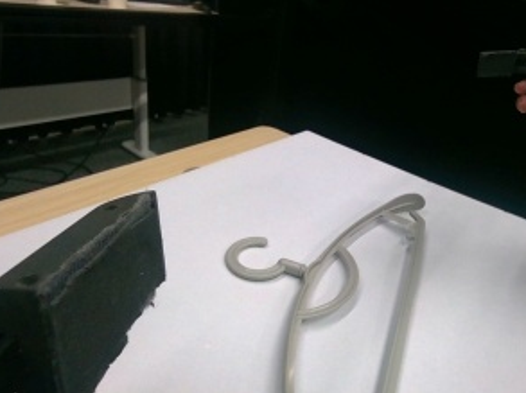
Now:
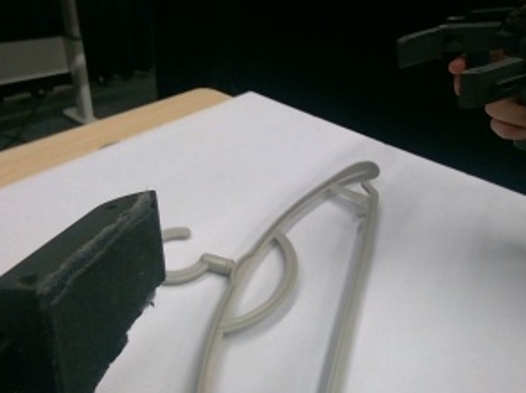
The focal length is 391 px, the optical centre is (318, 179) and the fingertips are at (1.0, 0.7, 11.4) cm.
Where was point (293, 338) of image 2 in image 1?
[357, 329]
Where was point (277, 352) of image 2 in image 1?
[345, 339]
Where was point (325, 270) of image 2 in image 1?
[381, 280]
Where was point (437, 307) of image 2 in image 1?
[479, 317]
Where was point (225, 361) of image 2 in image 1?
[303, 343]
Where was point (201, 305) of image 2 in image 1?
[281, 299]
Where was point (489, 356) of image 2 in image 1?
out of view
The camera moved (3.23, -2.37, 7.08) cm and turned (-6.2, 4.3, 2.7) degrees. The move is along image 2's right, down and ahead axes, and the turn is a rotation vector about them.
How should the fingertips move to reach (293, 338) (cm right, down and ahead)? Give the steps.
Match in image 1: (357, 329)
Lens distortion: small
Corrected for the turn = (357, 329) rotated by (6.2, -4.3, -2.7) degrees = (332, 280)
Shift in y = 280 − 338 = -58 px
Pixels from centre = 280 − 179 = 101 px
Depth = (focal length × move down − pixels from centre × move ahead) ÷ shift = (391 × (-2.37) − 101 × 7.08) ÷ (-58) = (-926.67 − 715.08) ÷ (-58) = -1641.75 ÷ (-58) = 28.3 cm
Right of the camera = (x − centre x) × depth ÷ focal length = (293 − 318) × 28.3 ÷ 391 = -1.8 cm
Down from the camera = (y − centre y) × depth ÷ focal length = (338 − 179) × 28.3 ÷ 391 = 11.5 cm
From the fingertips = (right, down, depth) − fingertips = (-1.8, 11.5, 28.3) − (1.0, 0.7, 11.4) = (-2.8, 10.8, 16.9) cm
Between the fingers? no
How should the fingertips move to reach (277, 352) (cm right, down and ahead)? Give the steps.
Match in image 1: (345, 339)
Lens distortion: small
Corrected for the turn = (345, 339) rotated by (6.2, -4.3, -2.7) degrees = (321, 290)
Shift in y = 290 − 352 = -62 px
Pixels from centre = 290 − 179 = 111 px
Depth = (focal length × move down − pixels from centre × move ahead) ÷ shift = (391 × (-2.37) − 111 × 7.08) ÷ (-62) = (-926.67 − 785.88) ÷ (-62) = -1712.55 ÷ (-62) = 27.6 cm
Right of the camera = (x − centre x) × depth ÷ focal length = (277 − 318) × 27.6 ÷ 391 = -2.9 cm
Down from the camera = (y − centre y) × depth ÷ focal length = (352 − 179) × 27.6 ÷ 391 = 12.2 cm
From the fingertips = (right, down, depth) − fingertips = (-2.9, 12.2, 27.6) − (1.0, 0.7, 11.4) = (-3.9, 11.5, 16.2) cm
Between the fingers? no
